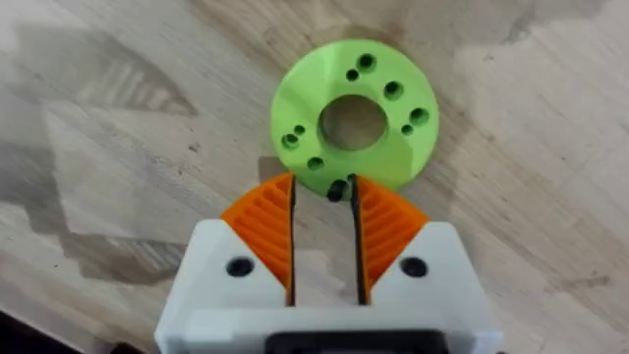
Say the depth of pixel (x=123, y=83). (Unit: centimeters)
Depth: 20.7 cm.
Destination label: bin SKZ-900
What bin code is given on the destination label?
SKZ-900
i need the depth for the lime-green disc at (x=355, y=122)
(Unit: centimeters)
It's roughly 20.4 cm from the lens.
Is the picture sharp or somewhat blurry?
Somewhat blurry
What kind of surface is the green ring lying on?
A wood-grain surface
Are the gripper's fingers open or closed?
Open
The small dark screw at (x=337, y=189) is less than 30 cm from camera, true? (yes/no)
yes
